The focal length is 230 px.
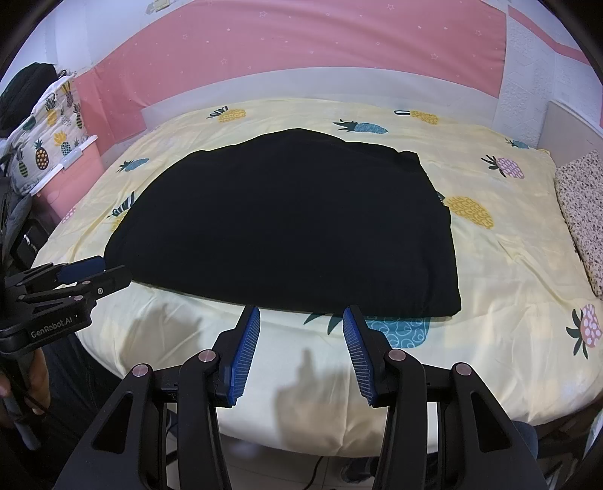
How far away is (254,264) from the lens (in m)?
0.272

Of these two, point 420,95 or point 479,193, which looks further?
point 420,95

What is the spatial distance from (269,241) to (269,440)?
0.233 m

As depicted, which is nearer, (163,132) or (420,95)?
(420,95)

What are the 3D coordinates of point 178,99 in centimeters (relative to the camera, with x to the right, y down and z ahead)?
(-58.2, -73.9, 82.3)

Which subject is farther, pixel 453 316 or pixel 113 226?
pixel 113 226

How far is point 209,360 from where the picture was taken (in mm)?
71

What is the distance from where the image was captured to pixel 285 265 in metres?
0.269

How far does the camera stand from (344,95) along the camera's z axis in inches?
29.15

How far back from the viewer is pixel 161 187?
36.9 cm

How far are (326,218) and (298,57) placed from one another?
0.787m

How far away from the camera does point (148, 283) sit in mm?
284

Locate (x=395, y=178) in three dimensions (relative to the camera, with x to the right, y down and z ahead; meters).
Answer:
(0.144, -0.111, 0.314)

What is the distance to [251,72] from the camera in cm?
71.9

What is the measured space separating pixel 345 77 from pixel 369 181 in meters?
0.674

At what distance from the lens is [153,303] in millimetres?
278

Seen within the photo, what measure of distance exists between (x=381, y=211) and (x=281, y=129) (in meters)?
0.518
